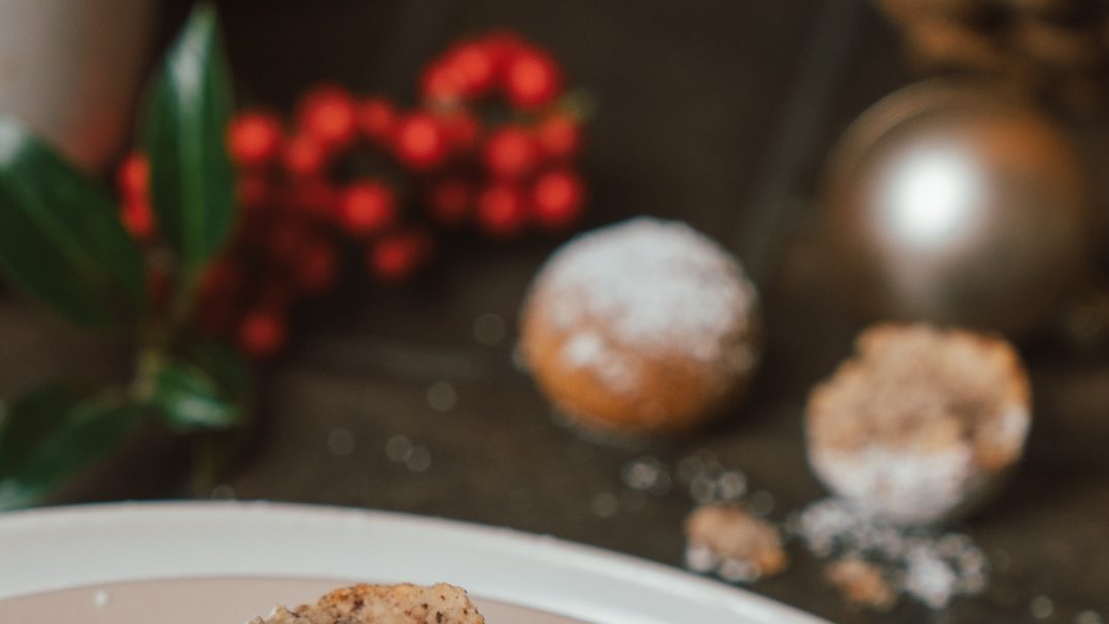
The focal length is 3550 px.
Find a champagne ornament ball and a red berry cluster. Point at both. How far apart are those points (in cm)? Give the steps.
Champagne ornament ball: at (959, 209), depth ≈ 56.2 cm
Red berry cluster: at (383, 181), depth ≈ 58.5 cm
Difference across the image ≈ 9.2 cm
Depth difference = 58.5 - 56.2 = 2.3 cm
Straight-line distance = sqrt(difference across the image^2 + depth difference^2) = sqrt(9.2^2 + 2.3^2) = 9.5 cm
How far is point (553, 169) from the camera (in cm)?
59.7
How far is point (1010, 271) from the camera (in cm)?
56.5
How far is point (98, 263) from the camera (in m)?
0.532
